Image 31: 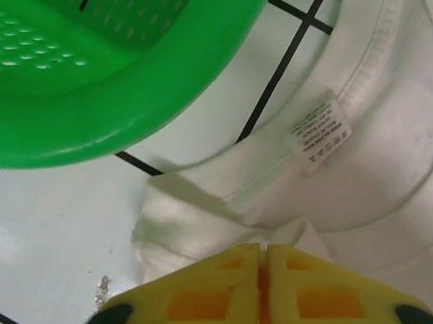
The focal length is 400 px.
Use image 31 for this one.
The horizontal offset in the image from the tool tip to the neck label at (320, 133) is 2.8 centimeters to the right.
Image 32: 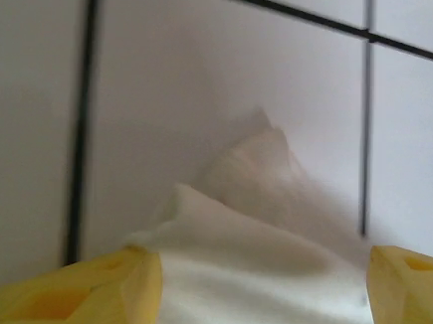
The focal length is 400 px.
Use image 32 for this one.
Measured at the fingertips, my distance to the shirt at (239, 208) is 2.4 centimeters.
